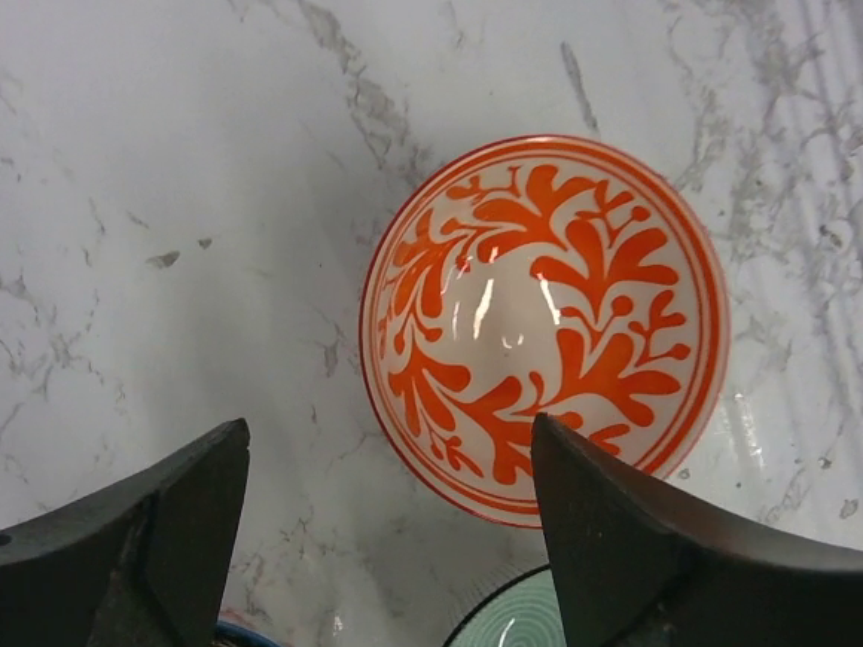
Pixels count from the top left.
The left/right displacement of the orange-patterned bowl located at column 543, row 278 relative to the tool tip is 2.2 in to the right.
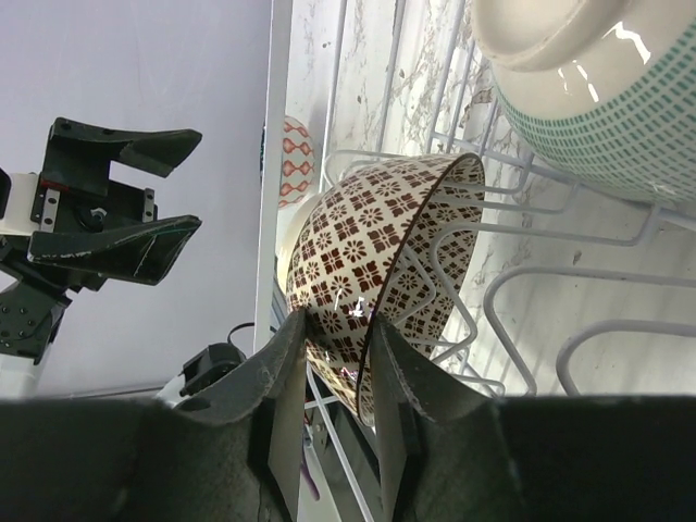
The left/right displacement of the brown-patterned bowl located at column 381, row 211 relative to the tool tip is 0.5 in to the right.
